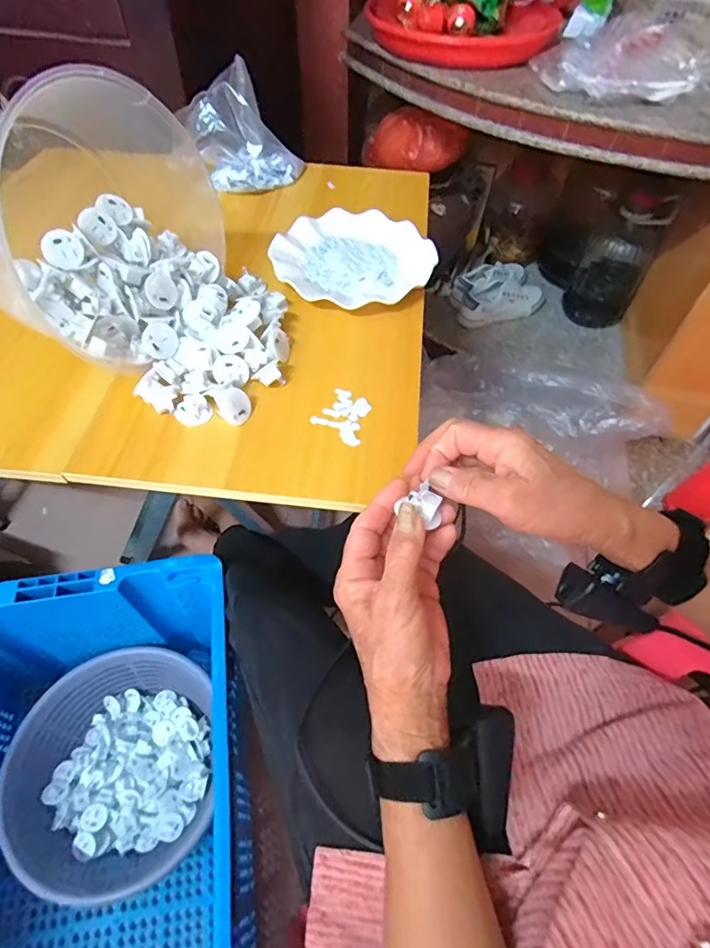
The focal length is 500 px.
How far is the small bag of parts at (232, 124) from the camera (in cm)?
70.4
